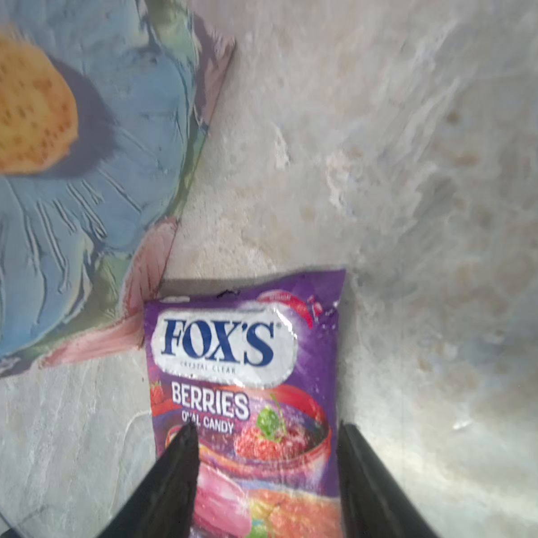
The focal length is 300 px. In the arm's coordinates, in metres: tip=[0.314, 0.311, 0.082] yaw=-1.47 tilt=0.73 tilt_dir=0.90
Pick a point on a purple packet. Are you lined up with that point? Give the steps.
Purple packet: pixel (242, 352)
Going straight down, the gripper lands at: (326, 388)
Error right in the image ≈ -0.038 m
Error up in the image ≈ 0.013 m
Image right, in the arm's axes = (cos(yaw), sin(yaw)) = (cos(-1.47), sin(-1.47)) = (0.101, -0.995)
Image up, in the arm's axes = (-sin(yaw), cos(yaw)) = (0.995, 0.101)
Move = error right × image right + error up × image up = -0.038 × (0.101, -0.995) + 0.013 × (0.995, 0.101) = (0.009, 0.039) m
Goal = tip + move = (0.314, 0.311) + (0.009, 0.039) = (0.323, 0.350) m
Length of the move = √(0.009² + 0.039²) = 0.040 m
Lined up (within 0.02 m)? 0.040 ≥ 0.02, so no
